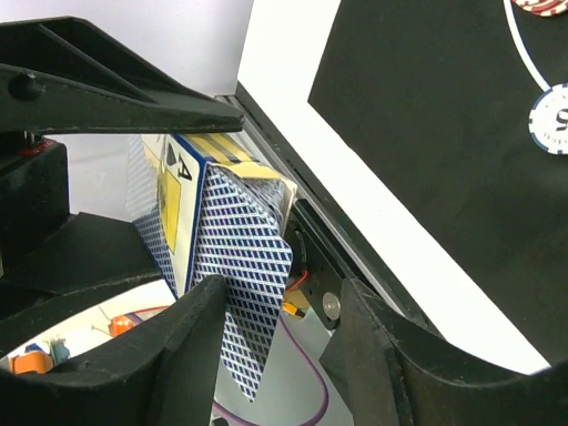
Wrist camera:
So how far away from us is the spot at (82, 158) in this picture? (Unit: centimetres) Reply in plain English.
Around 63.9 centimeters.
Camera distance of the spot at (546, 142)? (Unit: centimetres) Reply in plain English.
Looks like 25.8 centimeters.
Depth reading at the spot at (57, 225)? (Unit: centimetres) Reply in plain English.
It's roughly 21.0 centimeters from the lens.
